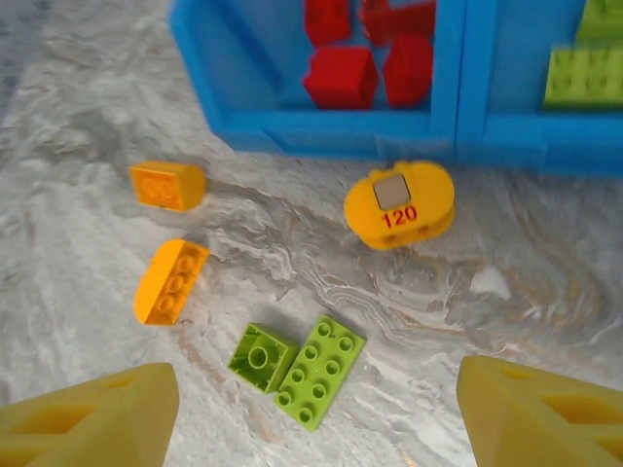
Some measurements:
Question: open gripper how much for the orange block at (169, 185)?
Answer: 3.6cm

Question: For a 4.6cm opening, is the green brick at (325, 359) narrow enough? Yes or no?
Answer: yes

Question: Would a 3cm slot accommodate the rounded orange lego at (401, 206) widthwise? Yes or no?
Answer: no

Question: Let me know the length of the orange block at (169, 185).
Answer: 5.5cm

Question: Longest visible extent of the green brick at (325, 359)?
Answer: 6.3cm

Question: Which is closer to where the photo was taken from, the green brick at (325, 359) or the orange block at (169, 185)?
Answer: the green brick

Question: Need the farther of the rounded orange lego at (401, 206) and the blue tray at (245, 49) from the camera.
Answer: the blue tray

